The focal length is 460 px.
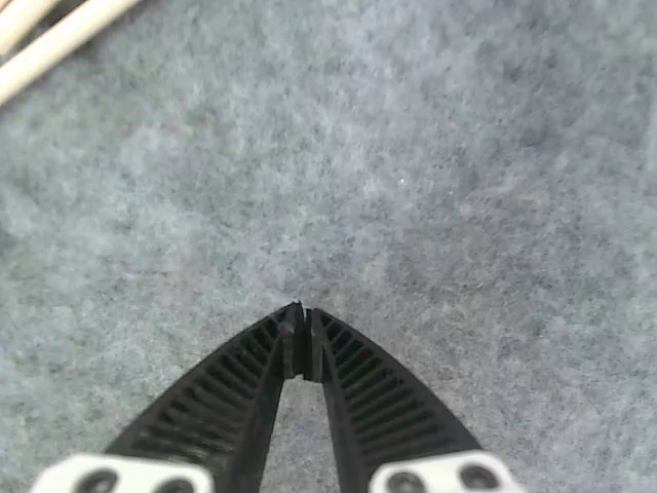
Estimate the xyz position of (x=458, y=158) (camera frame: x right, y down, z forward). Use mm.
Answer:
(34, -25, 133)

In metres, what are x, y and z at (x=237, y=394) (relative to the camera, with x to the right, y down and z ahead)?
(-0.020, 0.029, 0.092)

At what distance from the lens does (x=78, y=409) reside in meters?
0.128

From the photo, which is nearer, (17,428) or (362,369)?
(362,369)

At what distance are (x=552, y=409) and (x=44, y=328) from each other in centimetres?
15.4

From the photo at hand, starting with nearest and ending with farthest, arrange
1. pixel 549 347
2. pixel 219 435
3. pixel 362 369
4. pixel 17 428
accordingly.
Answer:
pixel 219 435 → pixel 362 369 → pixel 17 428 → pixel 549 347

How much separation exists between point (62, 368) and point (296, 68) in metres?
0.102

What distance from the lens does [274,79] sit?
4.78 inches

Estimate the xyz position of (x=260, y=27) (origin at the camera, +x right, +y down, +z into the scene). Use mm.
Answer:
(-20, -56, 118)

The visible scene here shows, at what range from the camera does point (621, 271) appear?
0.147 metres

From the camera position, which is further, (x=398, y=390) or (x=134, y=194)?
(x=134, y=194)

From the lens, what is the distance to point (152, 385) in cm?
13.0

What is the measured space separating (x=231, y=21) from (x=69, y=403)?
0.111 metres

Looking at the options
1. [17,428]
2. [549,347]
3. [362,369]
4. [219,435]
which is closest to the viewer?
[219,435]

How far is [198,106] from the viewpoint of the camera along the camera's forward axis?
0.119 metres

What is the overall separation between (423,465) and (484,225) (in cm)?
8.0

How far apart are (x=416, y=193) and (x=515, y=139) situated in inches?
1.30

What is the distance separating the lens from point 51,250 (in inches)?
4.68

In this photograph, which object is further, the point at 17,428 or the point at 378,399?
the point at 17,428

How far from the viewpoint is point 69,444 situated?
0.424ft

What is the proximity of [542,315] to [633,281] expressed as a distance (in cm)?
3.2

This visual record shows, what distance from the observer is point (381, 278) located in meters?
0.135

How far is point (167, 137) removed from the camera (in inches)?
4.68
